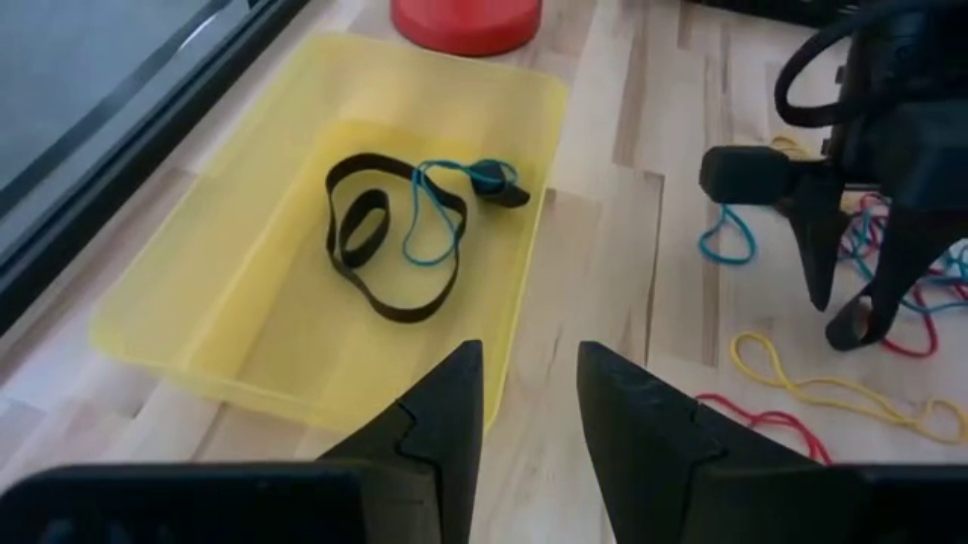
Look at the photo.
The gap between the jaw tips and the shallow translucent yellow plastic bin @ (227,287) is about 25.6 centimetres.
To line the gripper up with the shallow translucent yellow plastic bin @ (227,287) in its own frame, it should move 17.1 centimetres to the left and 5.3 centimetres down.
